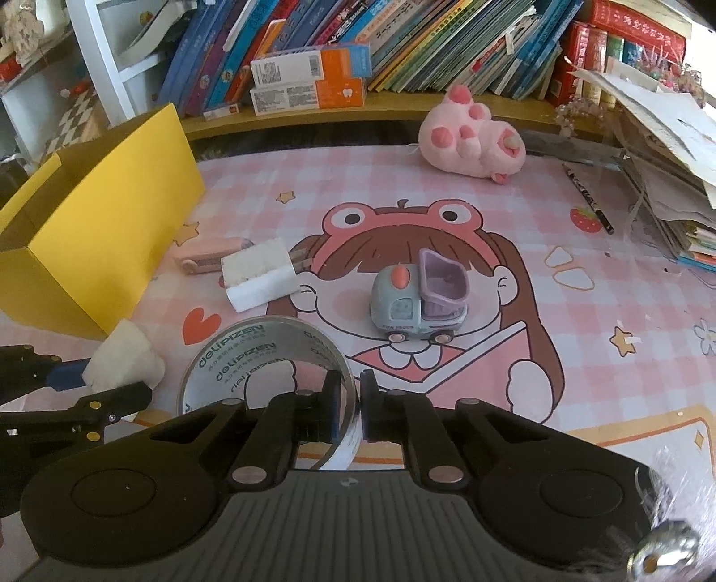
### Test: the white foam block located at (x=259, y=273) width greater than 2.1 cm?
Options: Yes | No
Yes

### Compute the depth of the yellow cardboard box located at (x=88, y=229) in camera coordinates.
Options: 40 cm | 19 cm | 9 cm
19 cm

